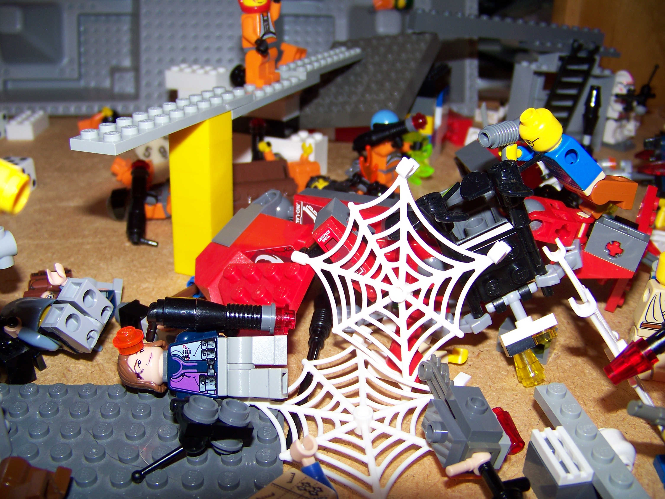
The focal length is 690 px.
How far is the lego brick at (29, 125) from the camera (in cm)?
42.0
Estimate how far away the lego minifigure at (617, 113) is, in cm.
40.3
